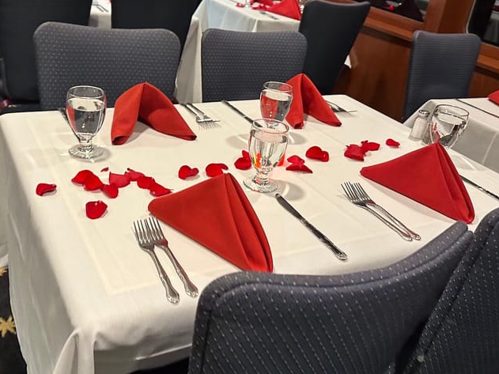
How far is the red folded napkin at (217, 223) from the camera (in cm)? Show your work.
Edge pixels: (153, 199), (272, 272)
Physical size ≈ 23.9 cm
Size in pixels = sqrt((272 - 153)^2 + (272 - 199)^2) = 140 px
Focal length ≈ 520 px
Depth = focal length * physical size / size in pixels = 520 * 23.9 / 140 = 88.8 cm
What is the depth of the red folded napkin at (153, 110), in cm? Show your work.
Edge pixels: (110, 135), (196, 135)
Physical size ≈ 21.4 cm
Size in pixels = 196 - 110 = 86 px
Depth = focal length * physical size / size in pixels = 520 * 21.4 / 86 = 129.4 cm
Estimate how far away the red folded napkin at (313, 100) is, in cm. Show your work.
Edge pixels: (298, 73), (337, 127)
Physical size ≈ 19.5 cm
Size in pixels = sqrt((337 - 298)^2 + (127 - 73)^2) = 67 px
Depth = focal length * physical size / size in pixels = 520 * 19.5 / 67 = 151.3 cm
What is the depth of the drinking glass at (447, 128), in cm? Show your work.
Edge pixels: (456, 106), (444, 146)
Physical size ≈ 10.9 cm
Size in pixels = sqrt((456 - 444)^2 + (146 - 106)^2) = 42 px
Depth = focal length * physical size / size in pixels = 520 * 10.9 / 42 = 135.0 cm
